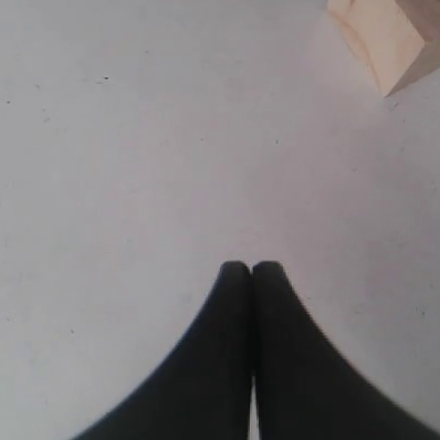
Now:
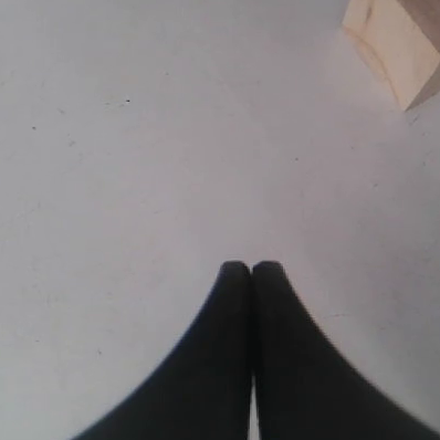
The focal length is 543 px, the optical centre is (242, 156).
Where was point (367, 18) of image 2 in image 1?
[352, 1]
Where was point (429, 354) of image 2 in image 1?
[401, 338]
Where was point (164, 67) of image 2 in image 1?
[144, 45]
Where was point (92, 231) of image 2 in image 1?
[66, 210]
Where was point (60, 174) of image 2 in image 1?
[34, 151]
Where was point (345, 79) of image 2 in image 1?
[328, 62]
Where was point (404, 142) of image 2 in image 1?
[384, 127]
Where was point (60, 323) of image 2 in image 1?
[32, 302]
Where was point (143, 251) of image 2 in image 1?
[118, 231]
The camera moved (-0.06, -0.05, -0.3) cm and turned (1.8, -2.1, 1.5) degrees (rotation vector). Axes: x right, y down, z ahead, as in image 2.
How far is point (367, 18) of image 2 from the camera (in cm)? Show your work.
In image 1: (352, 1)
Lens distortion: small
With the camera's turn undone = (352, 1) rotated by (-1.8, 2.1, -1.5) degrees = (368, 15)
Shift in y = 15 - 18 = -3 px, too small to triangulate
Depth by eye ≈ 27.4 cm
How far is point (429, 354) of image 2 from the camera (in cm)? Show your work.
In image 1: (401, 338)
Lens distortion: small
With the camera's turn undone = (401, 338) rotated by (-1.8, 2.1, -1.5) degrees = (430, 355)
Shift in x = 430 - 429 = 1 px, too small to triangulate
Depth by eye ≈ 25.4 cm
